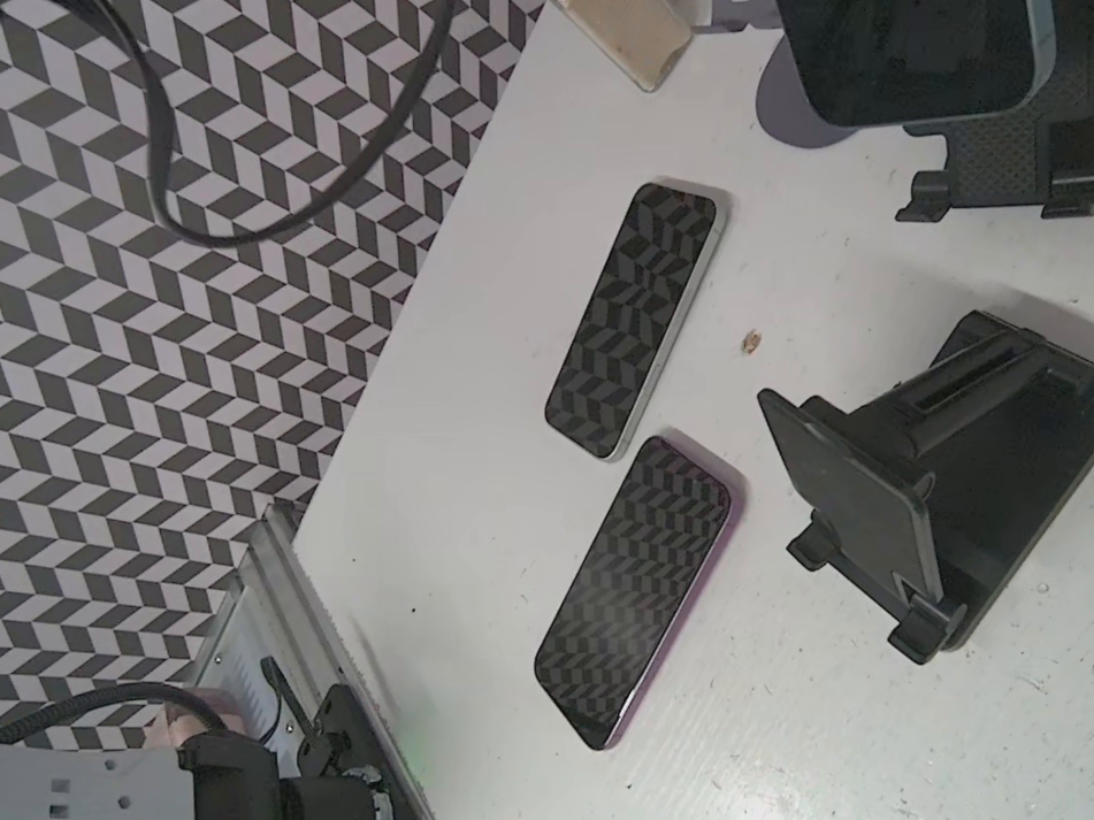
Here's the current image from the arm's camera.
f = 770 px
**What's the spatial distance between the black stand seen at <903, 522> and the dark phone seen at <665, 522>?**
Approx. 0.167 m

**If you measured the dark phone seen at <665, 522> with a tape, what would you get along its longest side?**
Approx. 0.143 m

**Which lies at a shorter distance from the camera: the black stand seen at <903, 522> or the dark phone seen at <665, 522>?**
The black stand

